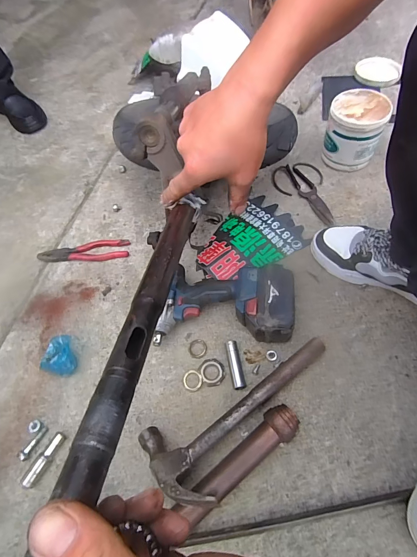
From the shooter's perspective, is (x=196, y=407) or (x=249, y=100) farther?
(x=196, y=407)

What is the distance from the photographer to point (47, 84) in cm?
102.5

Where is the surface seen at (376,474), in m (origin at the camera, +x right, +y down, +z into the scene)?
(0.234, 0.272, 0.450)

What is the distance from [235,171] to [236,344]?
31.8cm

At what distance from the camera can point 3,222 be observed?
29.78 inches

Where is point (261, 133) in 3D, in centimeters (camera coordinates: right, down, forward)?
(5.1, -13.9, 31.0)

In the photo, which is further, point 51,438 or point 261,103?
point 51,438

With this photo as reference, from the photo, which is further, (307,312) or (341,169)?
(341,169)

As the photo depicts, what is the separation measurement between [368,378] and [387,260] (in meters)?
0.191

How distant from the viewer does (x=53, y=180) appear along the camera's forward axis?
816mm

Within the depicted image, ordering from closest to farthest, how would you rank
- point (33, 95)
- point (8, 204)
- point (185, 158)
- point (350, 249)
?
point (185, 158) < point (350, 249) < point (8, 204) < point (33, 95)

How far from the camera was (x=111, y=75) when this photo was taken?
3.302ft

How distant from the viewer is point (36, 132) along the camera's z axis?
2.973ft

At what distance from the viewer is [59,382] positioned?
561mm

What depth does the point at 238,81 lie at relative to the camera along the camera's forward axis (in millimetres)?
301

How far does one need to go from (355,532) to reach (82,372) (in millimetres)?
466

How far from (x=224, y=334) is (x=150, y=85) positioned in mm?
814

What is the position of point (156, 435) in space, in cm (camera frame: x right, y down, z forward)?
(-7.7, 23.2, 47.9)

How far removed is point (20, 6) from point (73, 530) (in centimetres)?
180.0

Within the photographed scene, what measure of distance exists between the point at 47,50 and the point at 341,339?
1.332 meters

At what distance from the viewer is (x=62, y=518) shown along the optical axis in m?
0.139

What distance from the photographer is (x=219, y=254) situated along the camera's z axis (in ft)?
2.122

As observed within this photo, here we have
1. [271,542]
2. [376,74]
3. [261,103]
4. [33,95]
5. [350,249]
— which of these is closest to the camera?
[261,103]
